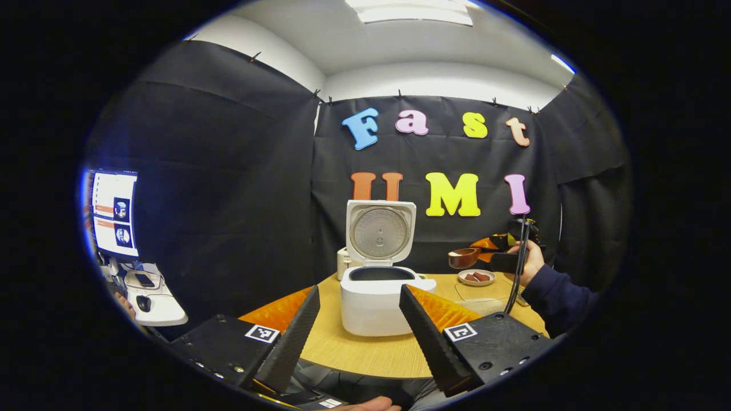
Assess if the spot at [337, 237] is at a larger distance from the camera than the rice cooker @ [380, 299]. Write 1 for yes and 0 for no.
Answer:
1
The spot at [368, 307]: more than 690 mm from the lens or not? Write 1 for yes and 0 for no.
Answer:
0
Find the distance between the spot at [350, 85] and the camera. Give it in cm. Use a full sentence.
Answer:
From the viewpoint of this photo, the spot at [350, 85] is 177.3 cm away.
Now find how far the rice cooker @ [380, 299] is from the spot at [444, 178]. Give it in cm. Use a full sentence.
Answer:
The 3D distance between the spot at [444, 178] and the rice cooker @ [380, 299] comes to 96.7 cm.
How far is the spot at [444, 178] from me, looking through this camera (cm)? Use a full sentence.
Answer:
The spot at [444, 178] is at a depth of 106.3 cm.
